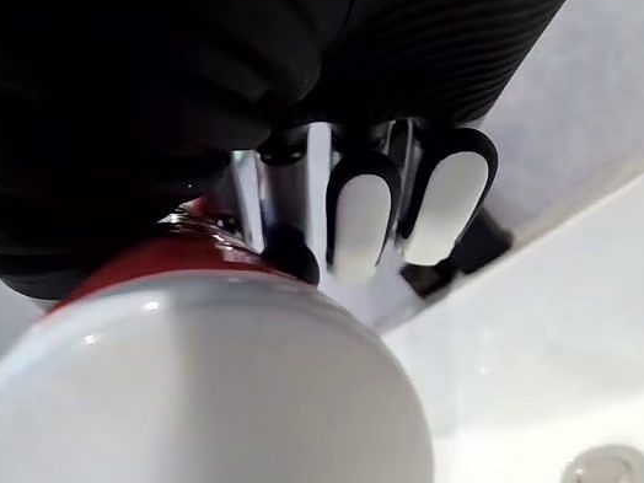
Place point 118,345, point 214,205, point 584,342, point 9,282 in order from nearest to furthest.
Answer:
point 118,345
point 9,282
point 214,205
point 584,342

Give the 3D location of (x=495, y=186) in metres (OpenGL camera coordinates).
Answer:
(0.191, 0.060, -0.419)

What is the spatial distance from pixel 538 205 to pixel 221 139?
1.363ft

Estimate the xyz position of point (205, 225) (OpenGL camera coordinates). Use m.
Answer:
(-0.029, 0.004, -0.095)

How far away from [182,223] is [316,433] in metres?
0.059

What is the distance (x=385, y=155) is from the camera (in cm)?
10.1

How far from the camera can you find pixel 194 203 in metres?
0.104

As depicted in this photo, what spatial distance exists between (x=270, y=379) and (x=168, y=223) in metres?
0.050

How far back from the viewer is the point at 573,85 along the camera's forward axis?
0.367m

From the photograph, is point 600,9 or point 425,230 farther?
point 600,9

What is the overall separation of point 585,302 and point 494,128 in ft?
0.658

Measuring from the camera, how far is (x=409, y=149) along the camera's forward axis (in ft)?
0.306

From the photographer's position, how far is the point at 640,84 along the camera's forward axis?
1.123ft

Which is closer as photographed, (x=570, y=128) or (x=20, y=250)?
(x=20, y=250)

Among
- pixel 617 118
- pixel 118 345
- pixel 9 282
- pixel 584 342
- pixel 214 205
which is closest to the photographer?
pixel 118 345

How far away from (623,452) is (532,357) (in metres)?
0.102

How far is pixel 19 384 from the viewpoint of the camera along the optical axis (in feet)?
0.149

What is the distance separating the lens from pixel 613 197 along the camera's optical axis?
0.288 metres

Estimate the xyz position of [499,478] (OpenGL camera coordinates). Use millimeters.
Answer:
(142, -189, -286)

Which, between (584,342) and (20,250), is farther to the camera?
(584,342)

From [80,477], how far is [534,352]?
0.365 meters

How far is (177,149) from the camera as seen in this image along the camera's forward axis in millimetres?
62

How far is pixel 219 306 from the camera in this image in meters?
0.050
